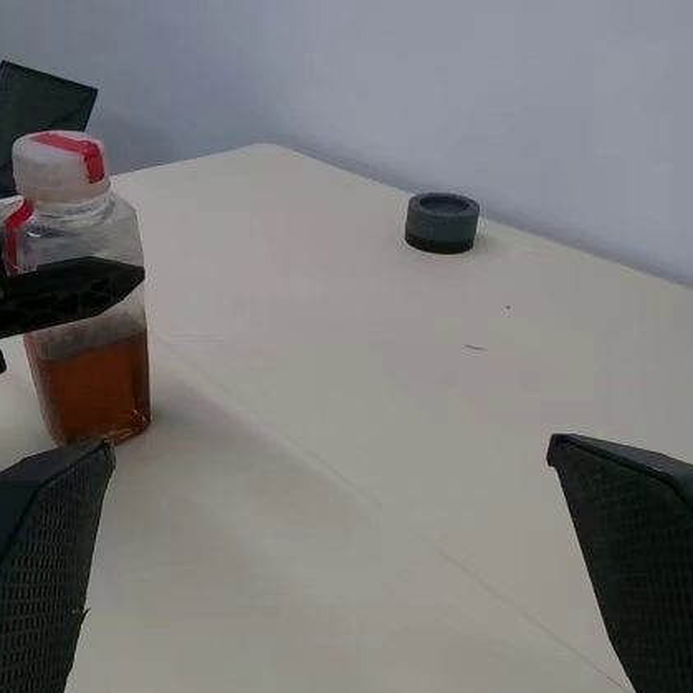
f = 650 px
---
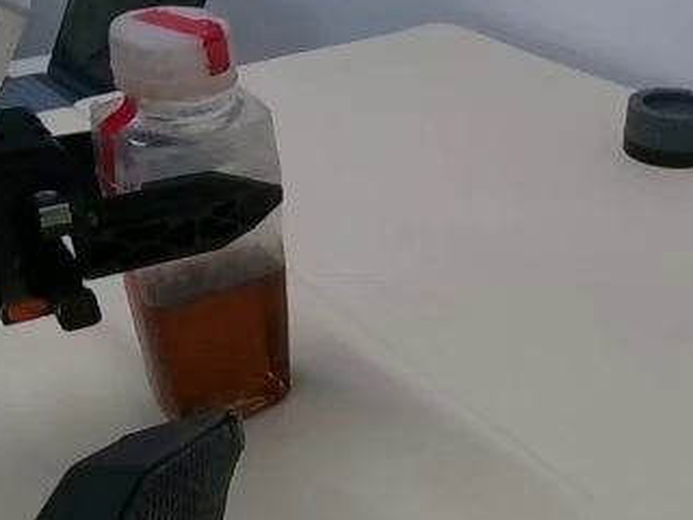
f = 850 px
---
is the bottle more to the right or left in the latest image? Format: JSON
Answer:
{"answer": "left"}
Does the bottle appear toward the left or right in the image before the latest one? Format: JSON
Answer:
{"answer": "left"}
